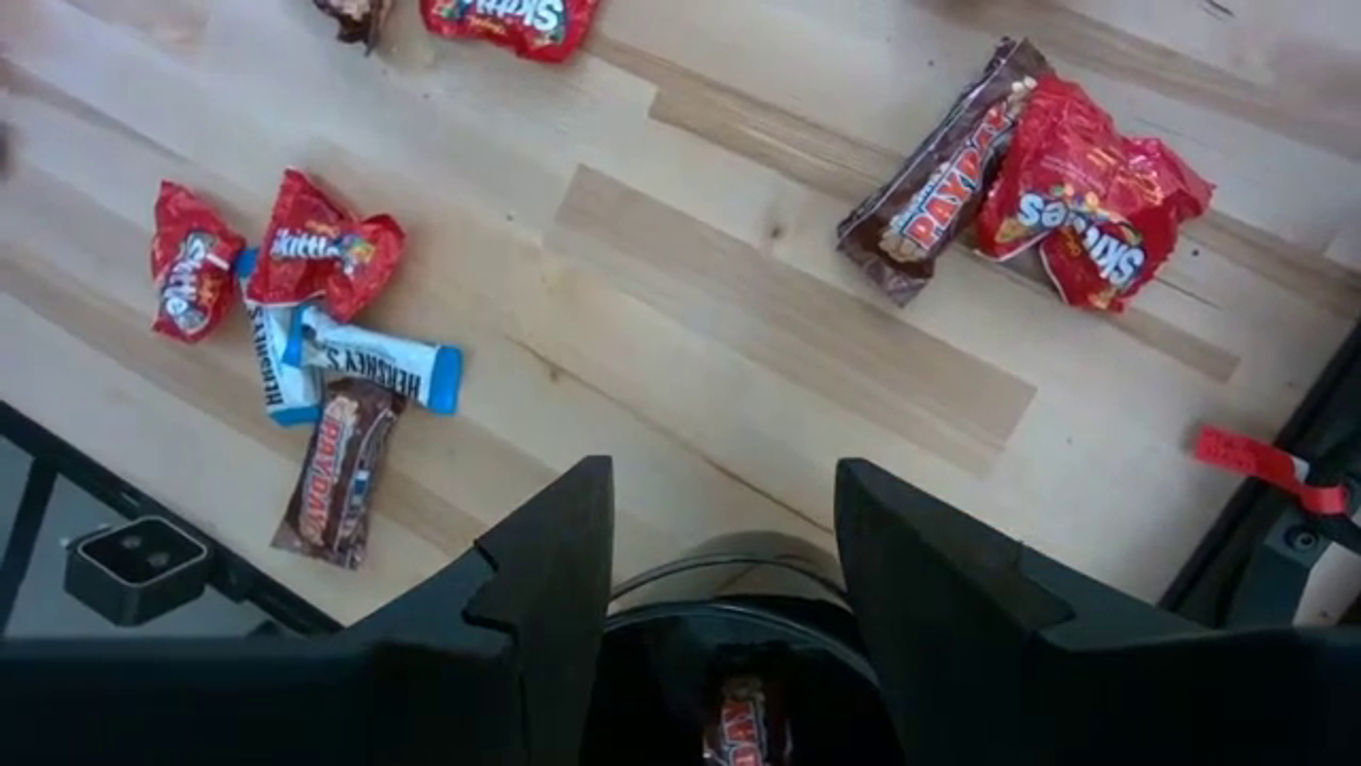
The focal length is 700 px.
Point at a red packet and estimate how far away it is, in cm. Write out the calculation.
Position in the image: (196, 245)
Endpoints: (187, 341), (202, 200)
Apparent span = √((202 − 187)² + (341 − 200)²) = 142 px
Real span ≈ 7.3 cm
Distance = focal length × real span / apparent span = 700 × 7.3 / 142 = 36.0 cm
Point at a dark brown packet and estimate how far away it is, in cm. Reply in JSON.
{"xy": [877, 243], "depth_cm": 27.4}
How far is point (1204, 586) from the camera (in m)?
0.26
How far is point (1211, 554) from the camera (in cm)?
26.5
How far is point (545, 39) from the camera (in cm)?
29.9
